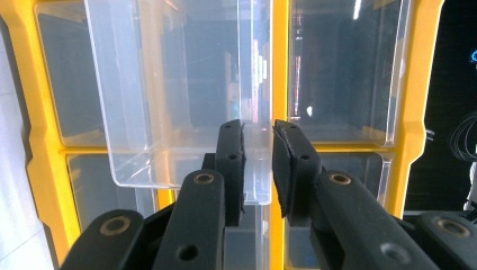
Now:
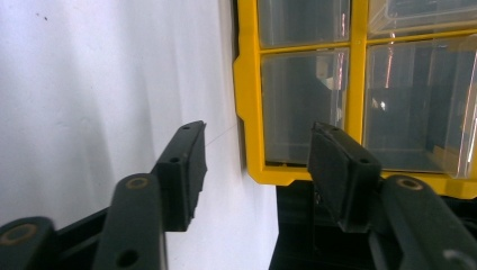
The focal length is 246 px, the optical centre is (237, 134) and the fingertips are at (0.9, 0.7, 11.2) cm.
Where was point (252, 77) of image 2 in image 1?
[52, 181]
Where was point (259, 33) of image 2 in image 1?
[59, 131]
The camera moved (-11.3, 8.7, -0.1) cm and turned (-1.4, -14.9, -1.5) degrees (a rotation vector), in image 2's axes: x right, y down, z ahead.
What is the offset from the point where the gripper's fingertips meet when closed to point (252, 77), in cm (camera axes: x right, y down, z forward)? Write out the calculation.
Same point in image 1: (52, 181)
Lens distortion: small
Corrected for the turn = (52, 181) rotated by (1.4, 14.9, 1.5) degrees = (137, 165)
Disparity in x = 137 − 252 = -115 px
Pixels from centre = 137 − 237 = -100 px
Depth = (focal length × move right − pixels from centre × move ahead) ÷ disparity = (246 × (-11.3) − (-100) × (-0.1)) ÷ (-115) = (-2779.8 − 10) ÷ (-115) = -2789.8 ÷ (-115) = 24.3 cm
Right of the camera = (x − centre x) × depth ÷ focal length = (252 − 237) × 24.3 ÷ 246 = 1.5 cm
Down from the camera = (y − centre y) × depth ÷ focal length = (77 − 134) × 24.3 ÷ 246 = -5.6 cm
From the fingertips = (right, down, depth) − fingertips = (1.5, -5.6, 24.3) − (0.9, 0.7, 11.2) = (0.6, -6.3, 13.1) cm
Would the fingertips close on that exact spot? no
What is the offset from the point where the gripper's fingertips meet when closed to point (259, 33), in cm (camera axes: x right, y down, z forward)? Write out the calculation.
Same point in image 1: (59, 131)
Lens distortion: small
Corrected for the turn = (59, 131) rotated by (1.4, 14.9, 1.5) degrees = (143, 122)
Disparity in x = 143 − 259 = -116 px
Pixels from centre = 143 − 237 = -94 px
Depth = (focal length × move right − pixels from centre × move ahead) ÷ disparity = (246 × (-11.3) − (-94) × (-0.1)) ÷ (-116) = (-2779.8 − 9.4) ÷ (-116) = -2789.2 ÷ (-116) = 24.0 cm
Right of the camera = (x − centre x) × depth ÷ focal length = (259 − 237) × 24.0 ÷ 246 = 2.1 cm
Down from the camera = (y − centre y) × depth ÷ focal length = (33 − 134) × 24.0 ÷ 246 = -9.9 cm
From the fingertips = (right, down, depth) − fingertips = (2.1, -9.9, 24.0) − (0.9, 0.7, 11.2) = (1.2, -10.6, 12.8) cm
Would the fingertips close on that exact spot? no
